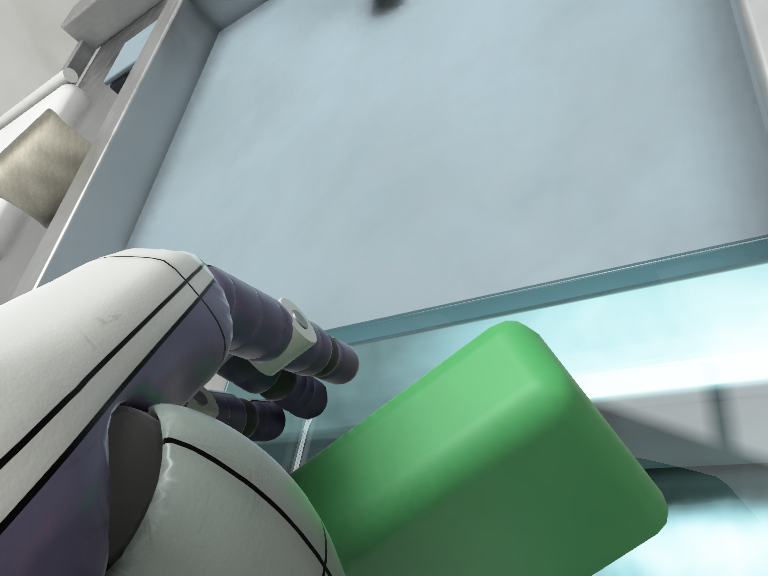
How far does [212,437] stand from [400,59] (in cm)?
53.3

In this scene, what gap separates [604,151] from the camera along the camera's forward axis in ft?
1.202

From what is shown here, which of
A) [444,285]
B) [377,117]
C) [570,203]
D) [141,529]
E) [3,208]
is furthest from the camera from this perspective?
[3,208]

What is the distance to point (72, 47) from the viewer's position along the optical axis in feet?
7.616

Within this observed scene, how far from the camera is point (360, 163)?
20.17 inches

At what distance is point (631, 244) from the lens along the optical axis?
0.323 metres

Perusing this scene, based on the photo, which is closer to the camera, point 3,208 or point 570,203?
point 570,203

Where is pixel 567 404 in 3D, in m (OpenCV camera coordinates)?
(0.037, 0.023, 0.123)

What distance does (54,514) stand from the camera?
0.060 meters

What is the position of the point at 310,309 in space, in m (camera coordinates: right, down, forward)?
(-0.054, 0.016, 0.452)

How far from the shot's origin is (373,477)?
0.436 feet

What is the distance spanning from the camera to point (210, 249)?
58.7 cm

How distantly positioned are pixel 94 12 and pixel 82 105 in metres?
0.270

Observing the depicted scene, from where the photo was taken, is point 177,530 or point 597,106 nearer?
point 177,530

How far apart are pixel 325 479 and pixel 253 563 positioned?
0.205 ft

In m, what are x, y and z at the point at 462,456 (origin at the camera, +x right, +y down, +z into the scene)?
(0.016, 0.034, 0.126)

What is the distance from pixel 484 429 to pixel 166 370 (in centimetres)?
6.4

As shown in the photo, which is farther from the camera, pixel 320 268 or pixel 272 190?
pixel 272 190

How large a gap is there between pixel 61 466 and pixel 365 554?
0.272 ft

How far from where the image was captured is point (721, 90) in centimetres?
34.0

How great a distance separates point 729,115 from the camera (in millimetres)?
329

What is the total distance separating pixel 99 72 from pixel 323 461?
4.392ft

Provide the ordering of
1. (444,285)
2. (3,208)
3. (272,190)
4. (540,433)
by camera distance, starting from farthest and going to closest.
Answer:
(3,208) → (272,190) → (444,285) → (540,433)
